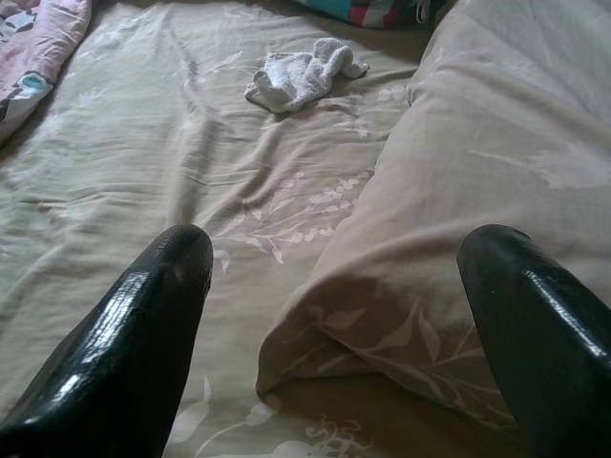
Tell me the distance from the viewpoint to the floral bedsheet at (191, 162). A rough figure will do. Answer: Looks like 49 centimeters.
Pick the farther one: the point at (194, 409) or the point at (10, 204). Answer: the point at (10, 204)
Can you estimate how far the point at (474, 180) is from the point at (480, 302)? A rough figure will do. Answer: That's roughly 22 centimeters.
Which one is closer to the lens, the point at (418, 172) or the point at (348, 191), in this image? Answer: That would be the point at (418, 172).
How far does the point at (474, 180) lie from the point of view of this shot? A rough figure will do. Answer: 29 centimeters or so.
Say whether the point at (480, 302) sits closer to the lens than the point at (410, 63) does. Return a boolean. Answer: true
